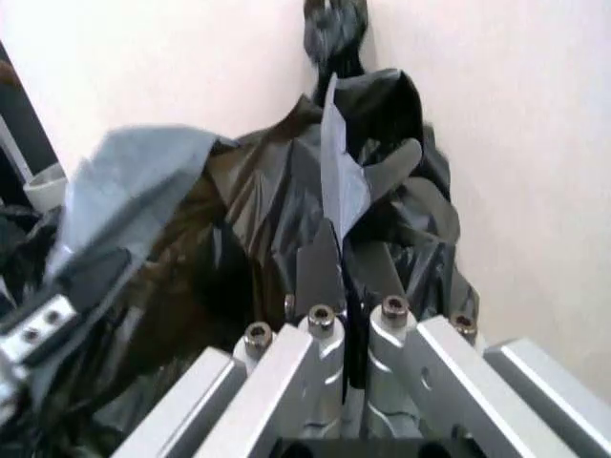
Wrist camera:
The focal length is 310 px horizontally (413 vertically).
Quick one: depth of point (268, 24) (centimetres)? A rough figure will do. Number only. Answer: 43
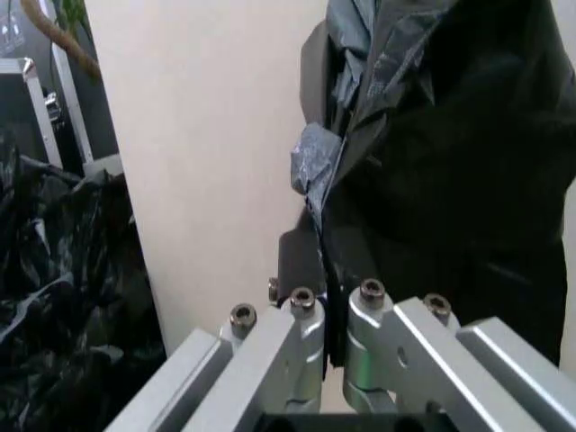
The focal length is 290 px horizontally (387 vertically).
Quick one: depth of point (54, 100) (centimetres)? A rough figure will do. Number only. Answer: 101
